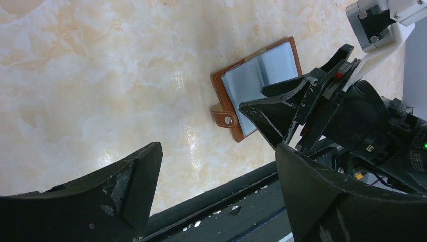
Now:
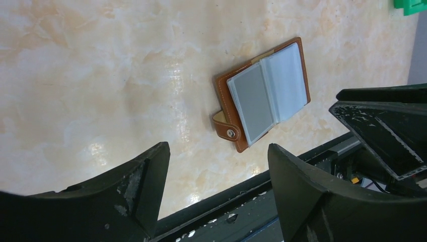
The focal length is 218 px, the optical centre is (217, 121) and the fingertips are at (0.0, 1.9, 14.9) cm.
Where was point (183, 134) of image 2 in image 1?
[185, 129]
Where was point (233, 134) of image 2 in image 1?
[230, 121]
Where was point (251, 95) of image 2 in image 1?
[245, 90]
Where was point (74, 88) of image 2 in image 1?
[91, 90]
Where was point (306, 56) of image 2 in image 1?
[298, 54]
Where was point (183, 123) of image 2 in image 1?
[185, 119]
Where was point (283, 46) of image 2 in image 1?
[275, 45]
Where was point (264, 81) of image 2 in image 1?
[258, 77]
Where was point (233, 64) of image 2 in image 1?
[228, 65]
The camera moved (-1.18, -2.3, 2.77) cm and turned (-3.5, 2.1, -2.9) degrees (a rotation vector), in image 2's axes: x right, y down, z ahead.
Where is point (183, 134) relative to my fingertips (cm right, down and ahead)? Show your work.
In image 1: (185, 129)
Lens distortion: small
Without the rotation = (185, 129) rotated by (3.5, -2.1, 2.9) degrees = (177, 114)
Parallax in y = 114 − 134 = -20 px
Pixels from centre = 114 − 121 = -7 px
Depth = (focal length × move down − pixels from centre × move ahead) / parallax = (218 × (-2.3) − (-7) × 2.77) / (-20) = (-501.4 − (-19.39)) / (-20) = -482.01 / (-20) = 24.1 cm
Right of the camera = (x − centre x) × depth / focal length = (183 − 217) × 24.1 / 218 = -3.8 cm
Down from the camera = (y − centre y) × depth / focal length = (134 − 121) × 24.1 / 218 = 1.4 cm
Offset = (right, down, depth) − fingertips = (-3.8, 1.4, 24.1) − (0.0, 1.9, 14.9) = (-3.8, -0.5, 9.2) cm
Between the fingers? no
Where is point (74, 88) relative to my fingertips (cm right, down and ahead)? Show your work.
In image 1: (91, 90)
Lens distortion: small
Without the rotation = (91, 90) rotated by (3.5, -2.1, 2.9) degrees = (81, 69)
Parallax in y = 69 − 88 = -19 px
Pixels from centre = 69 − 121 = -52 px
Depth = (focal length × move down − pixels from centre × move ahead) / parallax = (218 × (-2.3) − (-52) × 2.77) / (-19) = (-501.4 − (-144.04)) / (-19) = -357.36 / (-19) = 18.8 cm
Right of the camera = (x − centre x) × depth / focal length = (74 − 217) × 18.8 / 218 = -12.3 cm
Down from the camera = (y − centre y) × depth / focal length = (88 − 121) × 18.8 / 218 = -2.8 cm
Offset = (right, down, depth) − fingertips = (-12.3, -2.8, 18.8) − (0.0, 1.9, 14.9) = (-12.3, -4.7, 3.9) cm
Between the fingers? no
